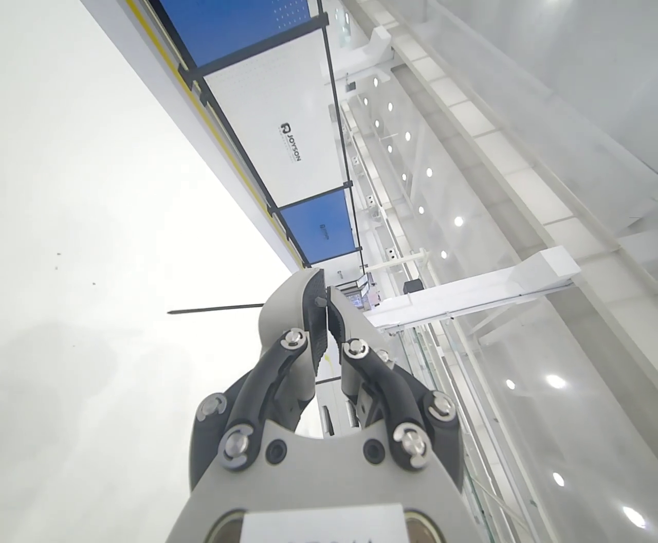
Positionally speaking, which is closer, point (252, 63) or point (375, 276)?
point (252, 63)

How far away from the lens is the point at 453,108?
3264 millimetres

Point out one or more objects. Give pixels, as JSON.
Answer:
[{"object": "black zip tie", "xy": [215, 309]}]

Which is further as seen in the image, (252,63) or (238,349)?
(252,63)

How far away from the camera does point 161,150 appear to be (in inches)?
11.98

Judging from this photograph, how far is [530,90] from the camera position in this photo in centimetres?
240.7

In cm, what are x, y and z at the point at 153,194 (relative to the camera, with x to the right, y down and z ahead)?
(-20.2, -10.9, 27.4)

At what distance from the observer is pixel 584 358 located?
240.7 centimetres

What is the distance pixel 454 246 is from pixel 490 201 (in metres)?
0.994

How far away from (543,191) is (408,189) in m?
2.956

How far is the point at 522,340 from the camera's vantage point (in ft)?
10.975

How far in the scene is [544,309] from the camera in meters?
2.873

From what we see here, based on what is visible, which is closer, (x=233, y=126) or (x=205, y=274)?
(x=205, y=274)

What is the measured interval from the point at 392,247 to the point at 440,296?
2.307 m

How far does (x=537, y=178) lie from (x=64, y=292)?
3.693m

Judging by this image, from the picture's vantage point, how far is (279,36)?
1.465 metres

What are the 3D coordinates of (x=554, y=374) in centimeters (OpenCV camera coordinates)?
(289.1, 110.0, 283.3)

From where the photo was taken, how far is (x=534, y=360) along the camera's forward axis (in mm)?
3155
